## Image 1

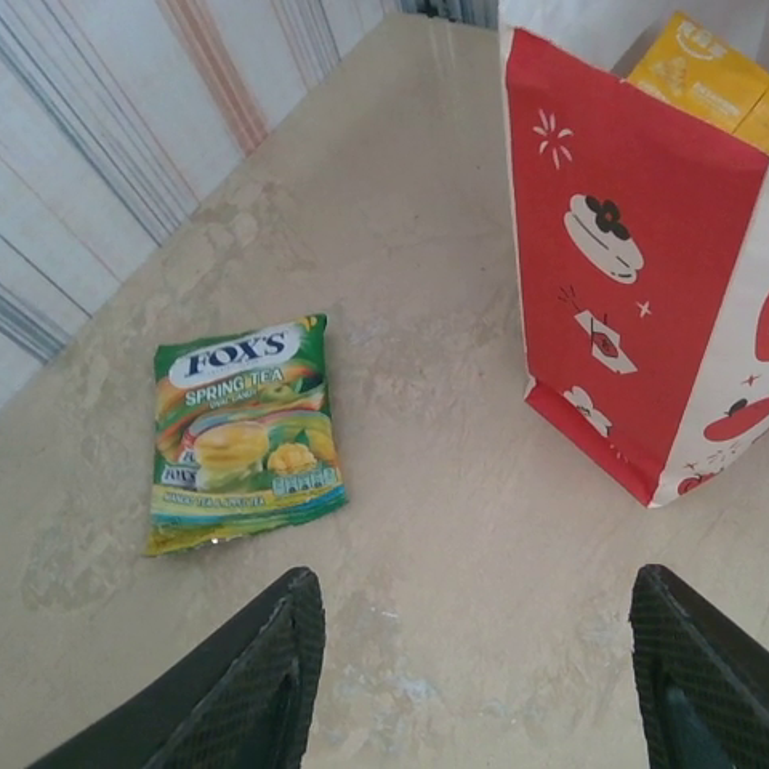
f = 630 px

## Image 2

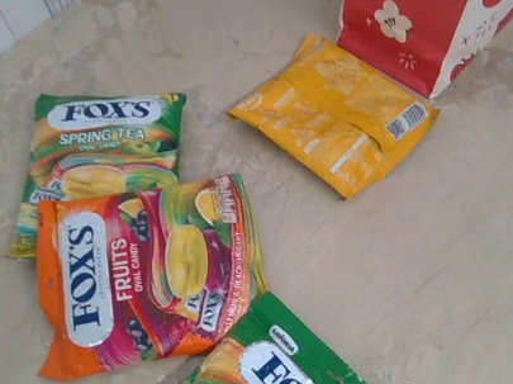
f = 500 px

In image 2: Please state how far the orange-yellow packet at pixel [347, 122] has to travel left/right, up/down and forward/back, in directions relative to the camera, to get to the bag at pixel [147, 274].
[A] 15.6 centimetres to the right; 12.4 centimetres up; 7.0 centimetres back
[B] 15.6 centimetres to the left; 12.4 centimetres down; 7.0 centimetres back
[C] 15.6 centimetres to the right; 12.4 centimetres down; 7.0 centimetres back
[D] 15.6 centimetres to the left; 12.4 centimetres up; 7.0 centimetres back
[B]
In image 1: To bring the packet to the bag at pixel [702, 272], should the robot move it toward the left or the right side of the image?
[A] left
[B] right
[B]
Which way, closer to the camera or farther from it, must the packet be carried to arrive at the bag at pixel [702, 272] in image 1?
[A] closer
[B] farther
[A]
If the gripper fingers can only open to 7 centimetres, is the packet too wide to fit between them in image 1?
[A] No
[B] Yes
[B]
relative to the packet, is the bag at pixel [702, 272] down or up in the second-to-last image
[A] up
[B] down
[A]
